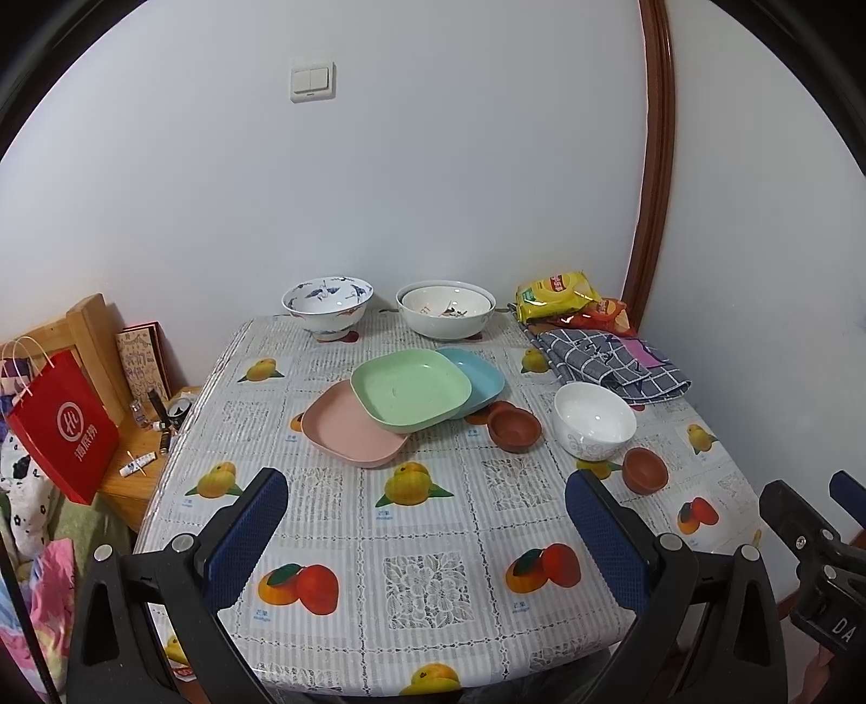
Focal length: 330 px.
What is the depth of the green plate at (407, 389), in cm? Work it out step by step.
Actual span ≈ 13.9 cm
Edge pixels: (364, 406), (461, 371)
Span in pixels = √((461 - 364)² + (406 - 371)²) = 103 px
Distance = focal length · actual span / span in pixels = 330 · 13.9 / 103 = 44.5 cm
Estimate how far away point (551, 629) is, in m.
0.232
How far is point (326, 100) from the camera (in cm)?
46.9
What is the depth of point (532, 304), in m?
0.668
